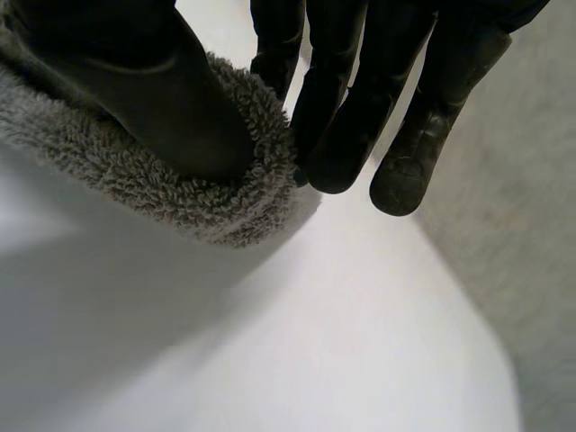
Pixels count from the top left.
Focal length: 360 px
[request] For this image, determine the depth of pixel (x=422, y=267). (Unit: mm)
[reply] Around 546 millimetres.
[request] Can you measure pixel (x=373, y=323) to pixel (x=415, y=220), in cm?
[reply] Around 32.6 centimetres.
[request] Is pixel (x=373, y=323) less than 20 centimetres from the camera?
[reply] No.
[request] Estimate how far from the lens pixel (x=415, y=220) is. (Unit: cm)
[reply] Around 64.2 centimetres.
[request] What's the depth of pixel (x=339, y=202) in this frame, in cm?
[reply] Around 45.0 centimetres.
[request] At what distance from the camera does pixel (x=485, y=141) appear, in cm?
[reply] Around 57.7 centimetres.
